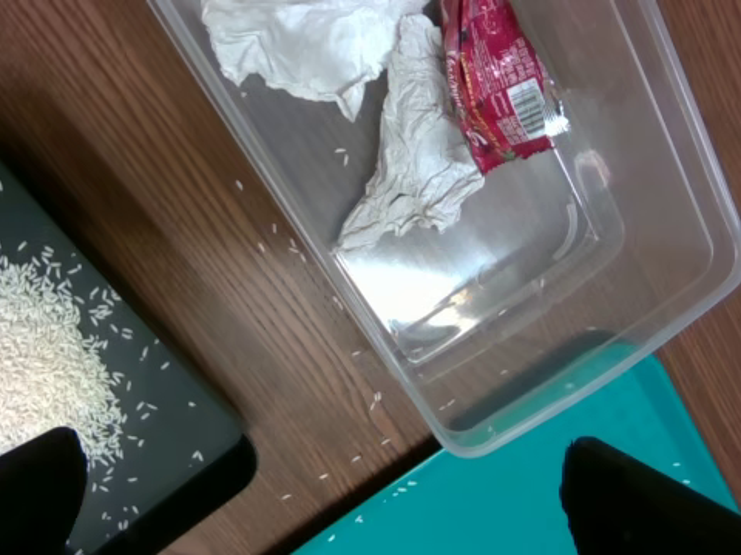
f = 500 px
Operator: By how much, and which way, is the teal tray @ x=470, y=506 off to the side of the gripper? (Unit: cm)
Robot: Right: 10.9 cm
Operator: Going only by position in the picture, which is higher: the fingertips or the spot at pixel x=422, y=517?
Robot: The fingertips
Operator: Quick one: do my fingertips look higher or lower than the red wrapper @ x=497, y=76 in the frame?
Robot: Lower
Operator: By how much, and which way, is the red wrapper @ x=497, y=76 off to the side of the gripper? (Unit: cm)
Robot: Right: 9.6 cm
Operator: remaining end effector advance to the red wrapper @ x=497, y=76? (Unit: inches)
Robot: 9.1 in
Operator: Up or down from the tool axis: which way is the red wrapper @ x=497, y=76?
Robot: Up
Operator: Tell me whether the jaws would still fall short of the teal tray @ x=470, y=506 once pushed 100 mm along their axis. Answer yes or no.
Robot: Yes
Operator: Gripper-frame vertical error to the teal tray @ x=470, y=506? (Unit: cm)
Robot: Down: 24.7 cm
